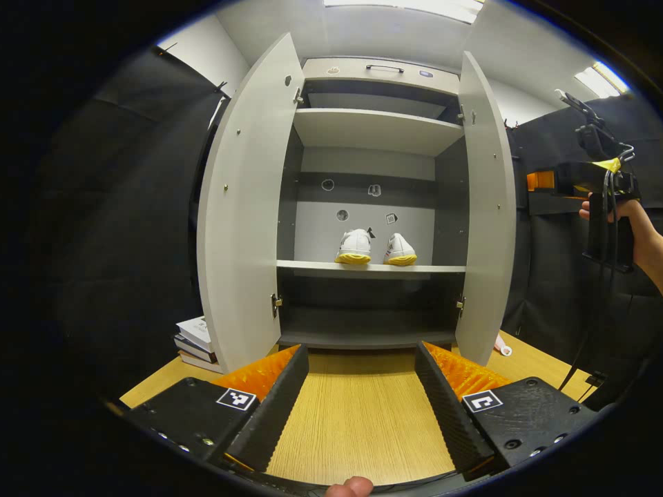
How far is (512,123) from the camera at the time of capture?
0.861 m

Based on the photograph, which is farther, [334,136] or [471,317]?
[334,136]

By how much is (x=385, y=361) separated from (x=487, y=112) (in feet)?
2.728

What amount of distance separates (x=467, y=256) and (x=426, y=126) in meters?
0.417

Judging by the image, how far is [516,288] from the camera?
0.903m

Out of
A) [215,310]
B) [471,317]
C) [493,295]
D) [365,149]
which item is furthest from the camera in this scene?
[365,149]

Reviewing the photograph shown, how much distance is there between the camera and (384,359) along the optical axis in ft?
1.926

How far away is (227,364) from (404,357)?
0.539 meters

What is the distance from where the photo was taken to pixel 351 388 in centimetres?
45.7

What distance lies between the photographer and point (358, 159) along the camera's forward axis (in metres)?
0.706

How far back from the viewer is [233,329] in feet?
0.975

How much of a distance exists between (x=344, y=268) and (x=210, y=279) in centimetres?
29.3

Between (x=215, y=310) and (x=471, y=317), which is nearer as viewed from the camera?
(x=215, y=310)

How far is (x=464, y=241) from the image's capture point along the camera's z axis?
49.0 cm

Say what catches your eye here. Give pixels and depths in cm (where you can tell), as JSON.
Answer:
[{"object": "table", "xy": [358, 414], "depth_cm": 35.6}, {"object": "shoe cabinet", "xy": [372, 69]}]

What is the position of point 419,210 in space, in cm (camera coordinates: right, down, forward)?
(30.9, -15.8, 72.9)

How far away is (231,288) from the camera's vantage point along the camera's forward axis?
0.307 metres

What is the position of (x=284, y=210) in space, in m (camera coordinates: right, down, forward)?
(-0.128, -0.114, 0.570)
